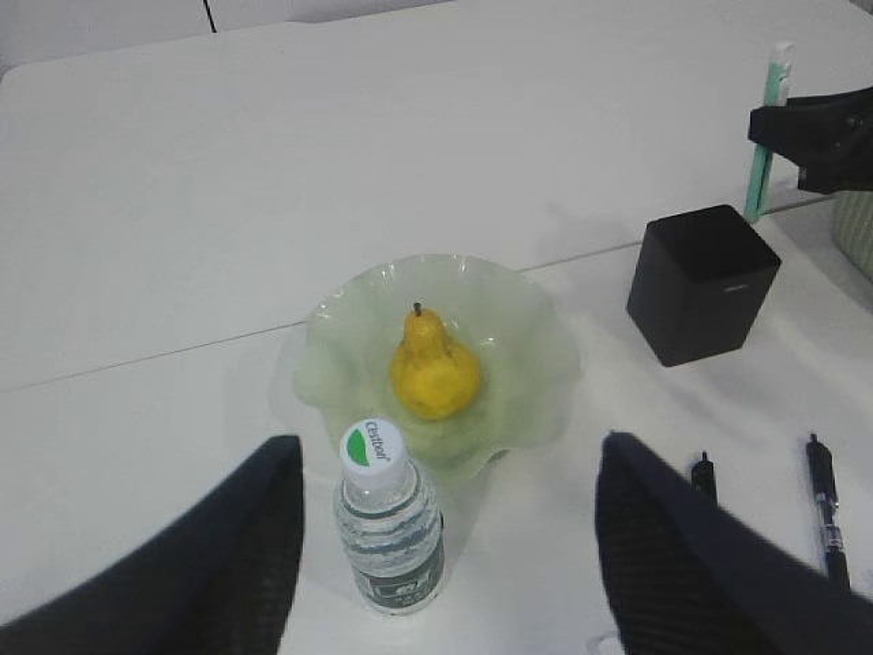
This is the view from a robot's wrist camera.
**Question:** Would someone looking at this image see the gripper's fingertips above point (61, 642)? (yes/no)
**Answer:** yes

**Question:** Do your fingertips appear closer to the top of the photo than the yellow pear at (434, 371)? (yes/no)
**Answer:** no

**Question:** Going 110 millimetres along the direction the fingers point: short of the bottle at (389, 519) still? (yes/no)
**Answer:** yes

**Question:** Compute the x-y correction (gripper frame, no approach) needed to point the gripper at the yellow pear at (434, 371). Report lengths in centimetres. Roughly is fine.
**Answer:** 1 to the left, then 15 down

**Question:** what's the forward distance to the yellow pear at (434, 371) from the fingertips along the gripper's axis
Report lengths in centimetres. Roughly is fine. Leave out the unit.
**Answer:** 35

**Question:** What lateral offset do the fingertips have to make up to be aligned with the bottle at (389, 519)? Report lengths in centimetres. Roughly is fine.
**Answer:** 3 to the left

